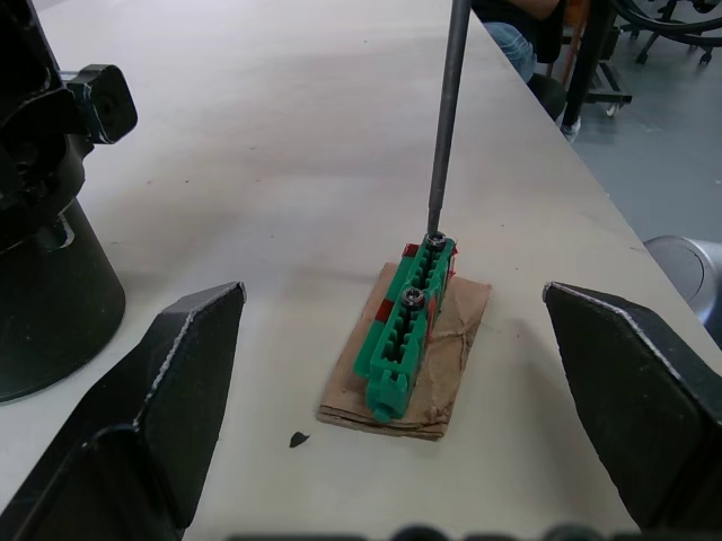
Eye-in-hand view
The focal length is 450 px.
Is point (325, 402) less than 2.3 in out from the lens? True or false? false
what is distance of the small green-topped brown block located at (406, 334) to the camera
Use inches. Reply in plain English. The depth of the small green-topped brown block located at (406, 334) is 3.6 in.
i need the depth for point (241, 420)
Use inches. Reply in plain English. Seen from the camera, point (241, 420) lies at a depth of 3.6 in.
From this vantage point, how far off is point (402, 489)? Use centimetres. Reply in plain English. Point (402, 489) appears at a camera distance of 8.1 cm.
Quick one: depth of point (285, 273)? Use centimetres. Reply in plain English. Looking through the camera, point (285, 273) is about 12.4 cm away.
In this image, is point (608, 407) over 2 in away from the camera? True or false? true
